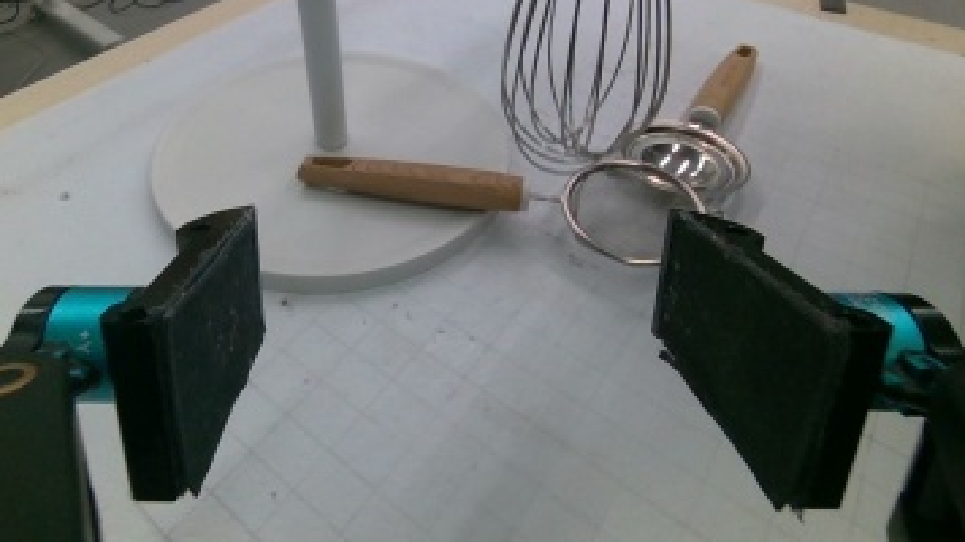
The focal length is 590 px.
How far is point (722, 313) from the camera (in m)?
0.08
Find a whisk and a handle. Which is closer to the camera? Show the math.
Whisk: pixel (589, 23), depth ≈ 48.6 cm
Handle: pixel (426, 182), depth ≈ 30.1 cm
Compare the depths: 30.1 < 48.6
Answer: handle
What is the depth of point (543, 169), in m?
0.35
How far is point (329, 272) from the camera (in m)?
0.28
